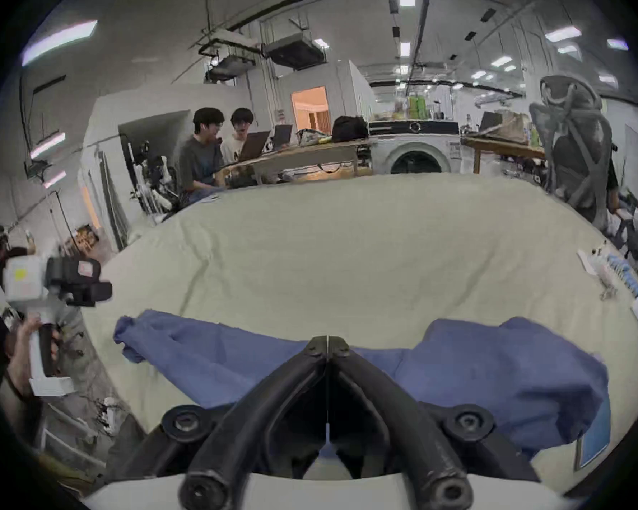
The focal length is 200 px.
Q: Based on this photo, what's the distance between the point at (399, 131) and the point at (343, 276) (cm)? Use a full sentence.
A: The segment joining the point at (399, 131) and the point at (343, 276) has a length of 114.2 centimetres.
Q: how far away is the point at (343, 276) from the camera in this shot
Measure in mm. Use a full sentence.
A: Looking through the camera, the point at (343, 276) is about 327 millimetres away.
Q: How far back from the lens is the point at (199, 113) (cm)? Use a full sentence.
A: Relative to the camera, the point at (199, 113) sits at a depth of 119.3 centimetres.
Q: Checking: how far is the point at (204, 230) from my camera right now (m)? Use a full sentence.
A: Looking through the camera, the point at (204, 230) is about 0.647 metres away.
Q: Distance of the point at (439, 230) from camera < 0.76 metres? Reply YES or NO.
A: YES
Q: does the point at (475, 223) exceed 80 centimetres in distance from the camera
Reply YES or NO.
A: NO
